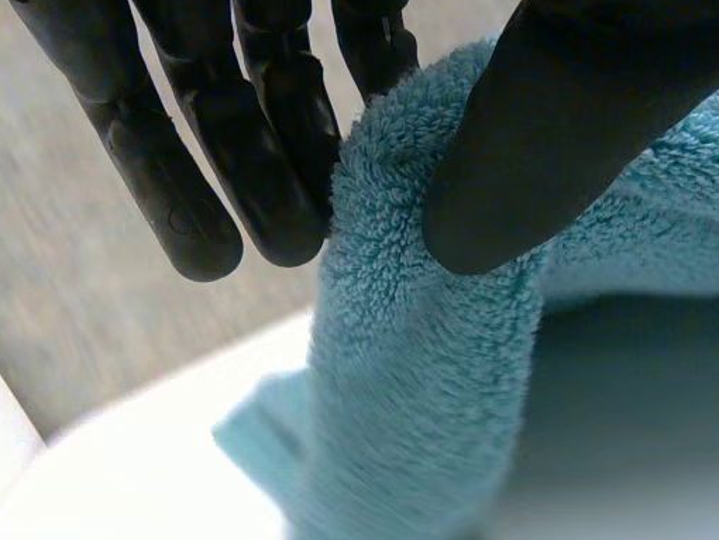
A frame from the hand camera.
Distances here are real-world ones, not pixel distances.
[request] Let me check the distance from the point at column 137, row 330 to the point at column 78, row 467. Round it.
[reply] around 17 cm
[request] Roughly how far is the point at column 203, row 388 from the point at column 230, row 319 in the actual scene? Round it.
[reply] around 11 cm
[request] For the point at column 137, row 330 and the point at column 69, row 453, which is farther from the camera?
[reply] the point at column 137, row 330
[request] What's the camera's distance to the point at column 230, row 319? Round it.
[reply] around 64 cm
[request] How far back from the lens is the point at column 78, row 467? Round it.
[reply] around 49 cm
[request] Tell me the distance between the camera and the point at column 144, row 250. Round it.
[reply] around 61 cm
